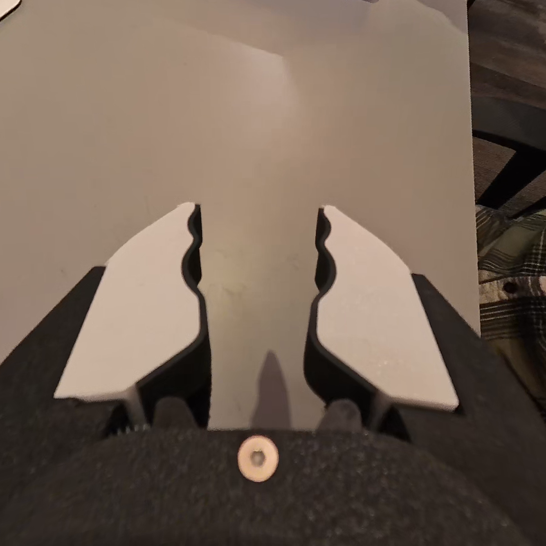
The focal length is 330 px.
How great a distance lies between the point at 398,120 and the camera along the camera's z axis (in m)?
0.356

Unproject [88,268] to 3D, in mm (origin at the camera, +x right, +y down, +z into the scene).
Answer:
(-137, -6, 239)

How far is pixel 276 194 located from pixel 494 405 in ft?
0.817

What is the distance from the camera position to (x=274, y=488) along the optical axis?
51 mm

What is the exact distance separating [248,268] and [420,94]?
314mm

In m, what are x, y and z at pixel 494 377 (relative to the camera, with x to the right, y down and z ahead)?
(0.044, 0.020, 0.071)

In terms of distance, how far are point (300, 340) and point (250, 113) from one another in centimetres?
22.8

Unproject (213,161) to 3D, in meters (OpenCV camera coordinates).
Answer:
(-0.056, -0.105, 0.292)

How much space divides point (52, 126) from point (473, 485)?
13.92 inches

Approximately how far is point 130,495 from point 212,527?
0.012 meters

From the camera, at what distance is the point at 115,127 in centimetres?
28.4

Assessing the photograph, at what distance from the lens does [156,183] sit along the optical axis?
0.895ft

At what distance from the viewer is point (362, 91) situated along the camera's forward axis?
1.191ft

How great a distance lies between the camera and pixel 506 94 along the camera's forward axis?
1595 mm

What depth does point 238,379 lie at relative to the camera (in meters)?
0.236

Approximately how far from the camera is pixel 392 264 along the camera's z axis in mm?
97

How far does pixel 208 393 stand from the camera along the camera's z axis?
0.753ft
